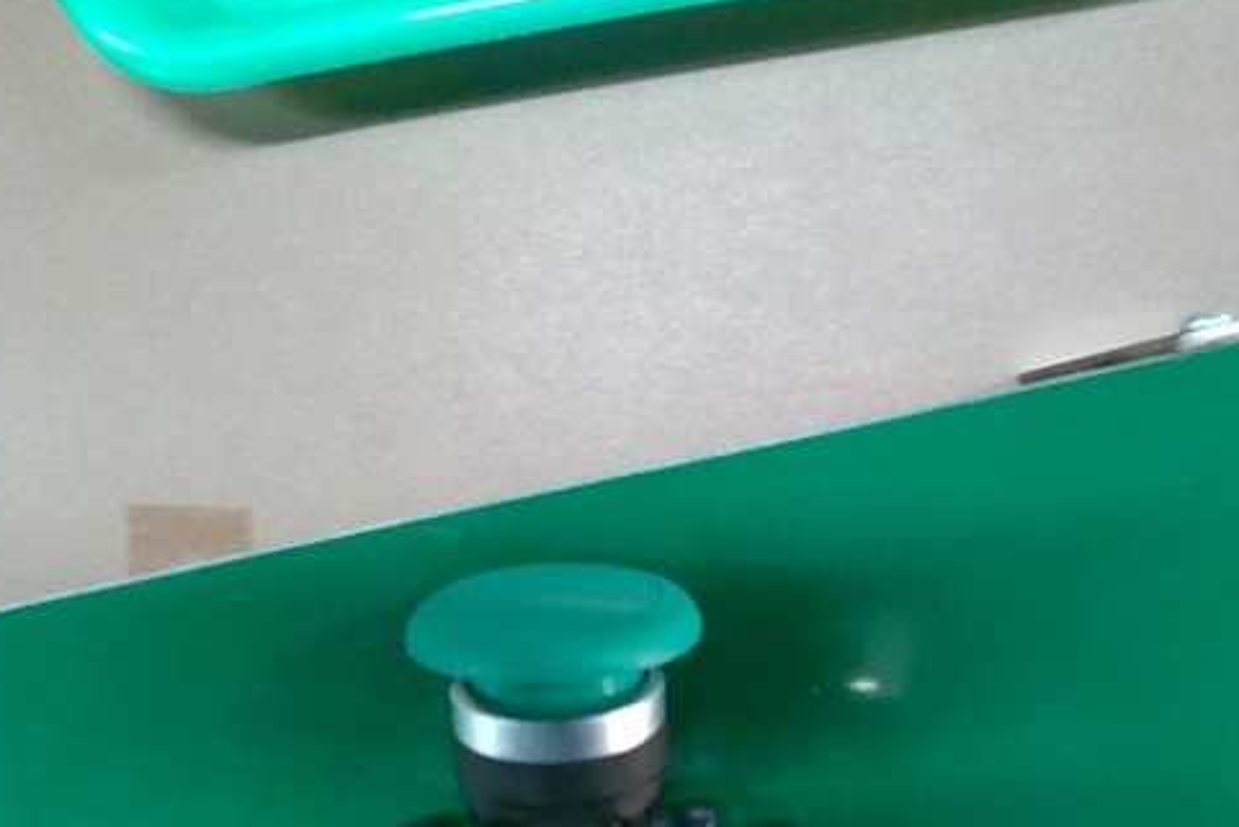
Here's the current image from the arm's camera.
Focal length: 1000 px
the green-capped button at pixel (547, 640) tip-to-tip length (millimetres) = 38
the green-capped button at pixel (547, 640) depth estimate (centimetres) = 12.7
